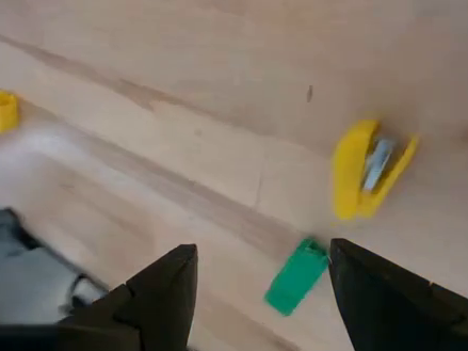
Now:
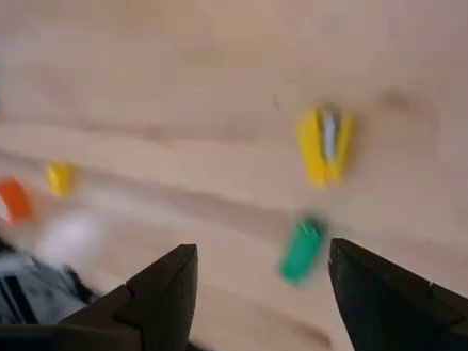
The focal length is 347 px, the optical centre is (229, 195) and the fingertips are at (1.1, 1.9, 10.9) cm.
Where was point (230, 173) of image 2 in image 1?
[228, 164]
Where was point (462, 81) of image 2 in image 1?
out of view
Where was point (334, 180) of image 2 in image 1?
[364, 218]
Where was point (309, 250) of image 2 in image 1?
[311, 278]
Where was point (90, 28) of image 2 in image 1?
out of view
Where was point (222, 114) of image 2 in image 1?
[232, 91]
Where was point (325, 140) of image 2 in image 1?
[370, 167]
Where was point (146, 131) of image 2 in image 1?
[122, 84]
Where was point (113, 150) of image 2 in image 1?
[73, 95]
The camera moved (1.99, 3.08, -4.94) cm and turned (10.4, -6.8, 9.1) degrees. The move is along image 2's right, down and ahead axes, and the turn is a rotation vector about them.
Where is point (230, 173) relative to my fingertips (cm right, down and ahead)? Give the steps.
Same point in image 1: (228, 164)
Lens distortion: small
Corrected for the turn = (228, 164) rotated by (-10.4, 6.8, -9.1) degrees = (269, 224)
Disparity in y = 224 - 173 = 51 px
Pixels from centre = 224 - 195 = 29 px
Depth = (focal length * move down - pixels from centre * move ahead) / disparity = (347 * 3.08 - 29 * (-4.94)) / 51 = (1068.76 - (-143.26)) / 51 = 1212.02 / 51 = 23.8 cm
Right of the camera = (x - centre x) * depth / focal length = (230 - 229) * 23.8 / 347 = 0.1 cm
Down from the camera = (y - centre y) * depth / focal length = (173 - 195) * 23.8 / 347 = -1.5 cm
From the fingertips = (right, down, depth) - fingertips = (0.1, -1.5, 23.8) - (1.1, 1.9, 10.9) = (-1.0, -3.4, 12.9) cm
Is that point where the fingertips would close? no
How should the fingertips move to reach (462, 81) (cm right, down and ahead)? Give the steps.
Same point in image 1: out of view, so can't triangulate
Estimated depth ≈ 14.1 cm
Right of the camera = (x - centre x) * depth / focal length = (462 - 229) * 14.1 / 347 = 9.5 cm
Down from the camera = (y - centre y) * depth / focal length = (81 - 195) * 14.1 / 347 = -4.6 cm
From the fingertips = (right, down, depth) - fingertips = (9.5, -4.6, 14.1) - (1.1, 1.9, 10.9) = (8.4, -6.5, 3.2) cm
Is that point where the fingertips would close? no
